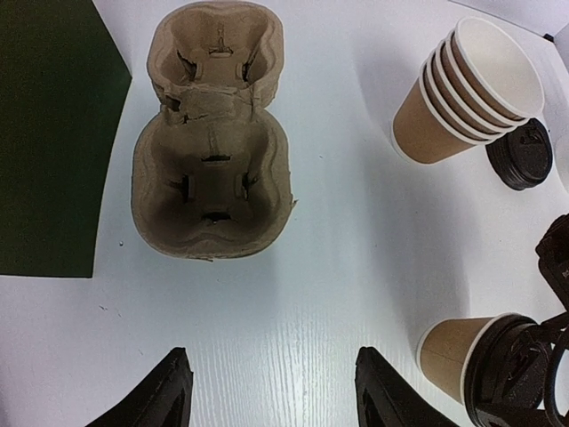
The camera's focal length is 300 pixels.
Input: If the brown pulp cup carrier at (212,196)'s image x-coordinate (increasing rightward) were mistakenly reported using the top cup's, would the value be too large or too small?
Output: Too large
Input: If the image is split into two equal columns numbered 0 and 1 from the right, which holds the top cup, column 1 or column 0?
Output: Column 0
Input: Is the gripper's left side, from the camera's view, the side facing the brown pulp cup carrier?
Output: Yes
